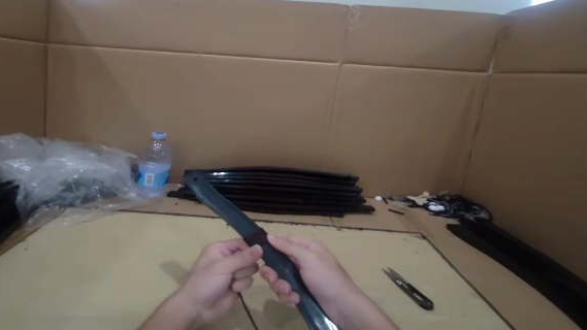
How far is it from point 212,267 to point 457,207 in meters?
0.689

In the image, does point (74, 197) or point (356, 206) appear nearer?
point (74, 197)

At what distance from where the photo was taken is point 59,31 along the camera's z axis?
64.8 cm

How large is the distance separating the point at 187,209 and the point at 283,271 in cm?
39.3

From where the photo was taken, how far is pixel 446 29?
2.442 ft

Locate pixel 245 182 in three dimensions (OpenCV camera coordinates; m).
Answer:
(-0.116, 0.052, 0.800)

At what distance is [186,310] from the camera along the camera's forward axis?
38.7 centimetres

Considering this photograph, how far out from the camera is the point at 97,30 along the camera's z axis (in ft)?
2.142

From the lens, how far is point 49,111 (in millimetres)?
753

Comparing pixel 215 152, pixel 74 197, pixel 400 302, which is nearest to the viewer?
pixel 400 302

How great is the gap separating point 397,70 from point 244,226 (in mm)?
617

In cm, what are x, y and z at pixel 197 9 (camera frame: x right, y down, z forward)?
(-22.0, -47.3, 65.5)

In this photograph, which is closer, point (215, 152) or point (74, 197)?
point (74, 197)

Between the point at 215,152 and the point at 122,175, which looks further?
the point at 215,152

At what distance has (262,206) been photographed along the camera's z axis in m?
0.786

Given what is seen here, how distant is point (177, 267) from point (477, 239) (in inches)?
22.84

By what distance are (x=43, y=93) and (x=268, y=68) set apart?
1.914ft

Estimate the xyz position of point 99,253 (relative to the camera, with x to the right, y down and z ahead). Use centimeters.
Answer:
(-31.5, 18.8, 55.2)

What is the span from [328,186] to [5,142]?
2.343 ft

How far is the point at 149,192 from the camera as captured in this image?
0.742 meters

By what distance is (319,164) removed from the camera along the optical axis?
2.885 feet

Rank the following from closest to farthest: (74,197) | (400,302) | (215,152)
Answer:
(400,302), (74,197), (215,152)

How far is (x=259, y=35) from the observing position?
2.282 ft
